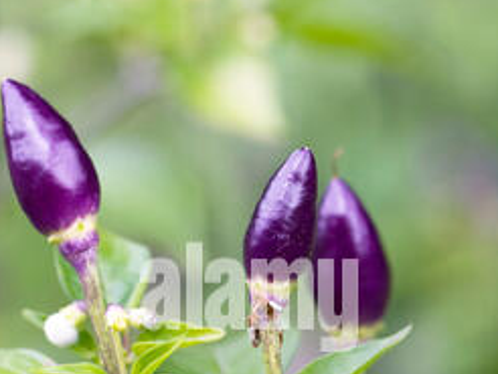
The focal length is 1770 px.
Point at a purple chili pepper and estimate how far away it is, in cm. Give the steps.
Pixel: (49, 170)
Edges: (13, 81), (84, 253)
Apparent size = sqrt((84 - 13)^2 + (253 - 81)^2) = 186 px
Real size ≈ 2.8 cm
Distance = focal length * real size / apparent size = 1770 * 2.8 / 186 = 26.6 cm
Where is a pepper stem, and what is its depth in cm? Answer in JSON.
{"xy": [102, 326], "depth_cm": 27.1}
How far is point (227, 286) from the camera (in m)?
0.308
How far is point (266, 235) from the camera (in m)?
0.264
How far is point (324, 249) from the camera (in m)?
0.297
